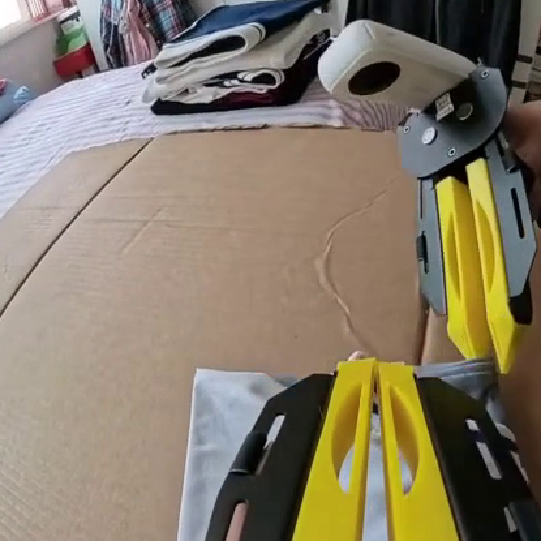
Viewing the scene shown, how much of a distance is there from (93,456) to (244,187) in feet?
1.32

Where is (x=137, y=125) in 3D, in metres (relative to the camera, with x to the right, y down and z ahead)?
(-0.357, -0.386, 0.946)

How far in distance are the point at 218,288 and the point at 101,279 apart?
18.6cm

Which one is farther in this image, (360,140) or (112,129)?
(112,129)

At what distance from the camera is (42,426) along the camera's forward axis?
34.4 centimetres

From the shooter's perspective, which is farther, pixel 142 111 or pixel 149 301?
pixel 142 111

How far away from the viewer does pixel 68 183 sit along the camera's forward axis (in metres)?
0.77

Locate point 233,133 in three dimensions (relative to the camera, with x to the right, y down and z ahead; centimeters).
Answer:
(-7.7, -26.2, 70.7)

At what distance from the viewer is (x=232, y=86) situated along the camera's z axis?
819mm

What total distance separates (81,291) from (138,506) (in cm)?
30.9

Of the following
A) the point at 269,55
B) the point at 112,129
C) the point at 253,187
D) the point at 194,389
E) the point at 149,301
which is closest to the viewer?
the point at 194,389

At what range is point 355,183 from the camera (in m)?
0.51

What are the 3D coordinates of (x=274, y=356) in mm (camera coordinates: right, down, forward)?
(2, 78, 333)

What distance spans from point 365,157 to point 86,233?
17.75 inches

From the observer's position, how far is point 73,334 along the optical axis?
42.7cm

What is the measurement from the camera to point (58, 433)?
0.33 metres

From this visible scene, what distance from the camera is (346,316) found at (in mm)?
348

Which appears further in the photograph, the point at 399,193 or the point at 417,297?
the point at 399,193

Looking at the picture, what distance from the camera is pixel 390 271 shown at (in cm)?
37.6

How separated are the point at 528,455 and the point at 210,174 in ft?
1.90

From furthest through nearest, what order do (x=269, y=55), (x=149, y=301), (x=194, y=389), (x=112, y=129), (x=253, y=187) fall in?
(x=112, y=129), (x=269, y=55), (x=253, y=187), (x=149, y=301), (x=194, y=389)

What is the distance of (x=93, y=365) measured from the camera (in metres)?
0.38

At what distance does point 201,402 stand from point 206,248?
0.714 ft
